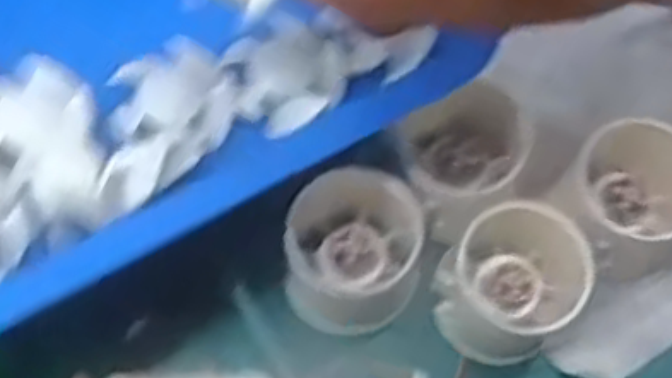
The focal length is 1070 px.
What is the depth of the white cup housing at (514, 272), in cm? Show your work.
Opposite edges: (512, 199), (512, 364)
True size: about 6.6 cm
Size in the image = 364 - 199 = 165 px
Distance = focal length * true size / size in the image = 1070 * 6.6 / 165 = 42.8 cm
